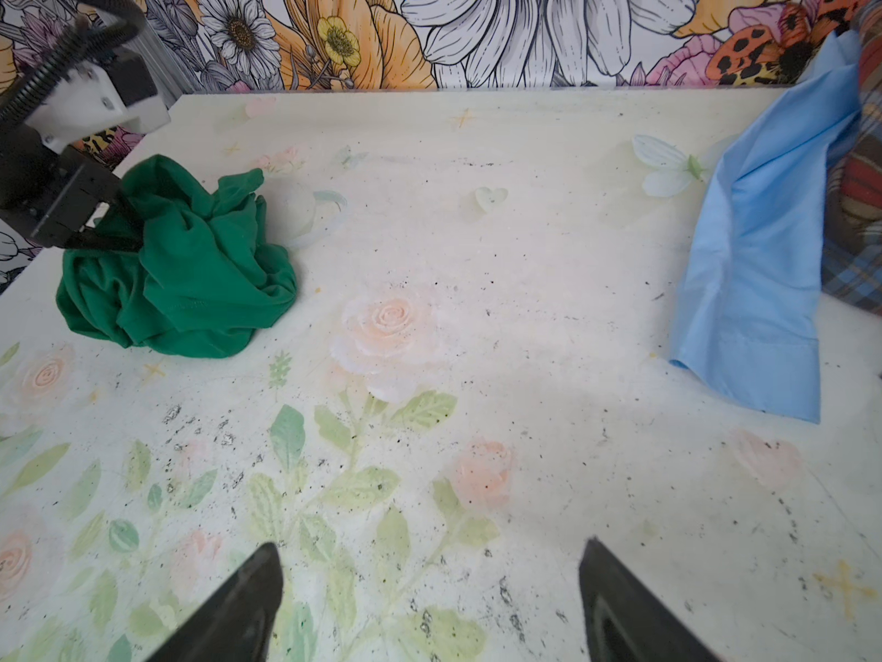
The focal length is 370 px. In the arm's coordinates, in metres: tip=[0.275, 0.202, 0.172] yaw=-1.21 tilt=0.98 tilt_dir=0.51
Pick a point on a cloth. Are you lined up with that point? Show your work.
Cloth: at (180, 297)
Where the gripper would land if lowered straight down: (482, 561)
Offset right in the image ≈ -0.237 m
Offset up in the image ≈ 0.186 m
Image right, in the arm's axes = (cos(yaw), sin(yaw)) = (cos(-1.21), sin(-1.21)) = (0.353, -0.936)
Image up, in the arm's axes = (-sin(yaw), cos(yaw)) = (0.936, 0.353)
Move = offset right × image right + offset up × image up = -0.237 × (0.353, -0.936) + 0.186 × (0.936, 0.353) = (0.090, 0.287) m
Target = tip + move = (0.275, 0.202) + (0.090, 0.287) = (0.365, 0.489) m
Distance to move = √(0.090² + 0.287²) = 0.301 m
Lined up (within 0.02 m)? 0.301 ≥ 0.02, so no
